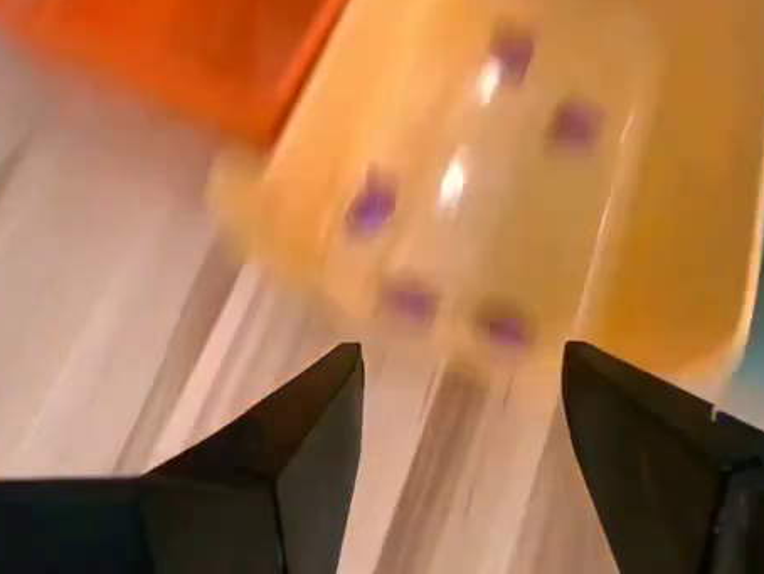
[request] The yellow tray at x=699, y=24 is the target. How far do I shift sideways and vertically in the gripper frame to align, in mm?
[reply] Right 103 mm, up 72 mm.
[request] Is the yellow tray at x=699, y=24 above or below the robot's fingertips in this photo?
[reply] Above.
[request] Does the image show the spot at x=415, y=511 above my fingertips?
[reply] No.
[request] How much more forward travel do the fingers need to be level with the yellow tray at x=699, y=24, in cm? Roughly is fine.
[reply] ~15 cm.
